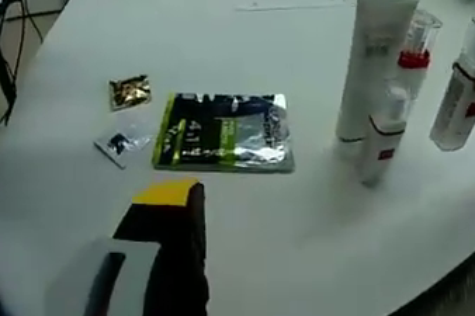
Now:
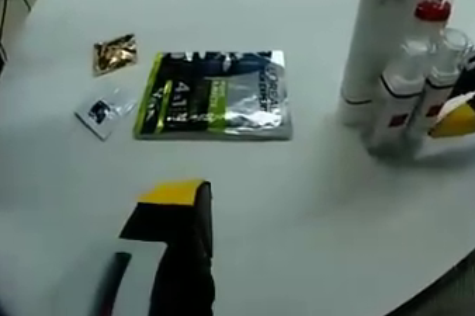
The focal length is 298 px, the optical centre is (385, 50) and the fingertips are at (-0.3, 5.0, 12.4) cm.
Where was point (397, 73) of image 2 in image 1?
[383, 115]
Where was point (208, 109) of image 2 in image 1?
[219, 145]
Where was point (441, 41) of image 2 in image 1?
[421, 86]
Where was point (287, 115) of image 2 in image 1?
[289, 151]
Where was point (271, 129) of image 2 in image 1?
[276, 163]
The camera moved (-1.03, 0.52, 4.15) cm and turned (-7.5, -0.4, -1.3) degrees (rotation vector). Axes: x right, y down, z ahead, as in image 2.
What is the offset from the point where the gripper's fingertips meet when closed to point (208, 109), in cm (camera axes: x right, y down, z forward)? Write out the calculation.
Same point in image 1: (219, 145)
Lens distortion: too large to triangulate
Estimated depth ≈ 24.6 cm
Right of the camera ≈ -17.0 cm
Down from the camera ≈ 5.7 cm
Offset = (right, down, depth) - fingertips = (-17.0, 5.7, 24.6) - (-0.3, 5.0, 12.4) = (-16.7, 0.7, 12.2) cm
Would the fingertips close on that exact spot? no
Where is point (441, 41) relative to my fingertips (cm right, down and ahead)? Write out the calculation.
Same point in image 1: (421, 86)
Lens distortion: small
With the camera's turn undone = (421, 86) rotated by (7.5, 0.4, 1.3) degrees = (422, 48)
Shift in x = 422 - 441 = -19 px
Pixels from centre = 422 - 385 = 37 px
Depth = (focal length × move right - pixels from centre × move ahead) / shift = (298 × (-1.03) - 37 × 4.15) / (-19) = (-306.94 - 153.55) / (-19) = -460.49 / (-19) = 24.2 cm
Right of the camera = (x - centre x) × depth / focal length = (441 - 385) × 24.2 / 298 = 4.5 cm
Down from the camera = (y - centre y) × depth / focal length = (41 - 50) × 24.2 / 298 = -0.7 cm
Offset = (right, down, depth) - fingertips = (4.5, -0.7, 24.2) - (-0.3, 5.0, 12.4) = (4.8, -5.7, 11.8) cm
Would the fingertips close on that exact spot? no
